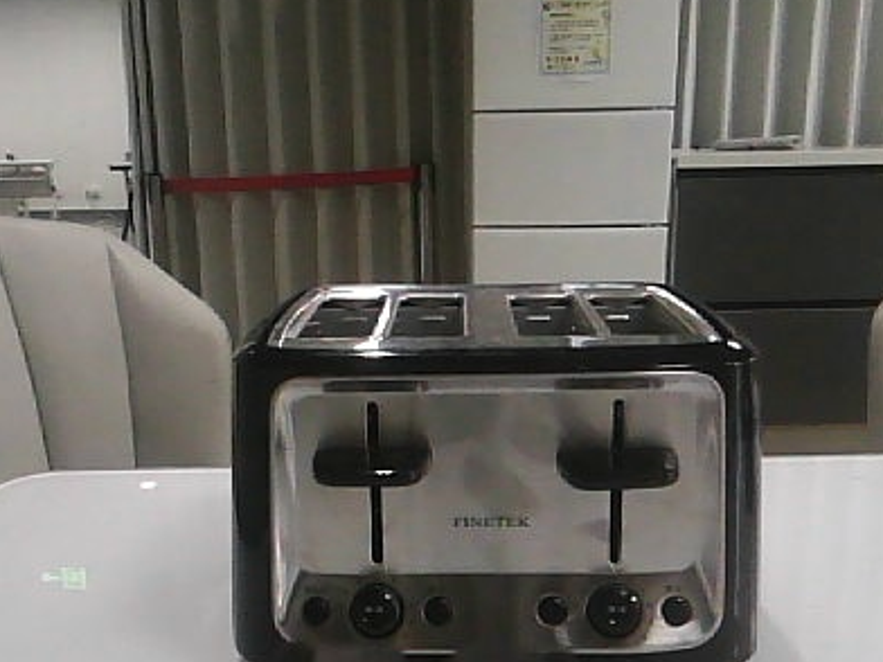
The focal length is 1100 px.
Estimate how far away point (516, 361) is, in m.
0.509
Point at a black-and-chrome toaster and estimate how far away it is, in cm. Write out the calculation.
Pixel: (514, 467)
Endpoints: (235, 480), (757, 480)
Apparent size = 757 - 235 = 522 px
Real size ≈ 24.8 cm
Distance = focal length · real size / apparent size = 1100 · 24.8 / 522 = 52.3 cm
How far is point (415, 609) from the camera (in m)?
0.537
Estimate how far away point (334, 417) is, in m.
0.522
